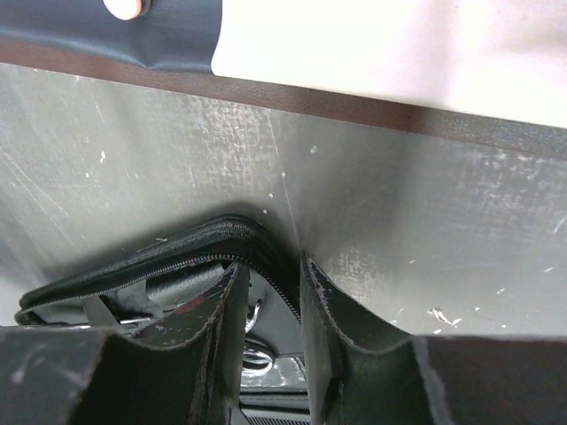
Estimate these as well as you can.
**Question:** How far back from the lens is the spot at pixel (259,247)? Roughly is fine. Reply in plain English.
**Answer:** Relative to the camera, the spot at pixel (259,247) sits at a depth of 15 cm.

**Question:** Guess how far the spot at pixel (20,402) is from the lens. Roughly is fine. Reply in plain English.
**Answer:** The estimated depth of the spot at pixel (20,402) from the camera is 3 cm.

**Question:** Any idea how far the spot at pixel (365,23) is from the spot at pixel (346,139)? Roughly is fine. Reply in plain English.
**Answer:** The segment joining the spot at pixel (365,23) and the spot at pixel (346,139) has a length of 3 cm.

**Question:** What depth does the camera see the spot at pixel (365,23) at? Roughly is fine. Reply in plain English.
**Answer:** The distance between the lens and the spot at pixel (365,23) is 8 cm.

**Question:** depth from camera for the spot at pixel (541,241)
Roughly is fine. Reply in plain English.
**Answer:** The estimated depth of the spot at pixel (541,241) from the camera is 11 cm.

